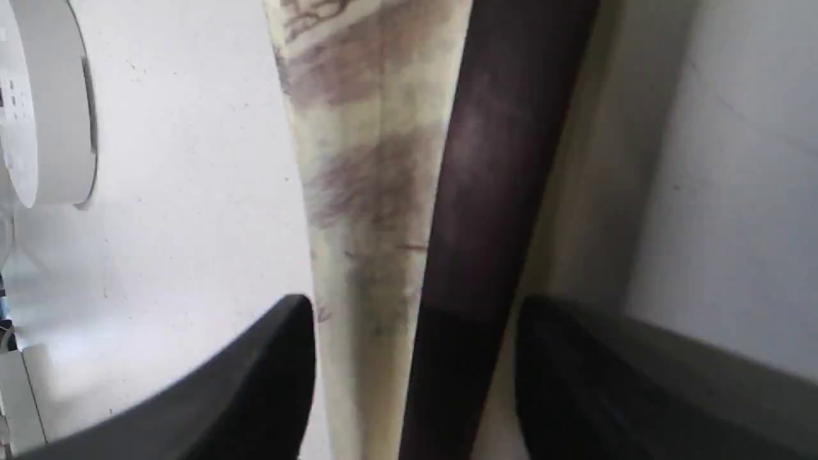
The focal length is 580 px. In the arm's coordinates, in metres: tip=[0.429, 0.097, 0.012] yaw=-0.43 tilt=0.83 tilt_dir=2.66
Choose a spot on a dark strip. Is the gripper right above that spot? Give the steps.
Dark strip: at (526, 39)
Where the gripper would land: (416, 337)
Offset right in the image: about 0.023 m
Offset up in the image: about 0.061 m
Image right, in the arm's axes = (cos(yaw), sin(yaw)) = (cos(-0.43), sin(-0.43)) = (0.909, -0.417)
Image up, in the arm's axes = (-sin(yaw), cos(yaw)) = (0.417, 0.909)
Move = offset right * image right + offset up * image up = 0.023 * (0.909, -0.417) + 0.061 * (0.417, 0.909) = (0.046, 0.046) m
New position = tip + move = (0.429, 0.097) + (0.046, 0.046) = (0.475, 0.143) m
Distance to move = sqrt(0.046^2 + 0.046^2) = 0.065 m
Lined up (within 0.02 m)? 0.065 >= 0.02, so no
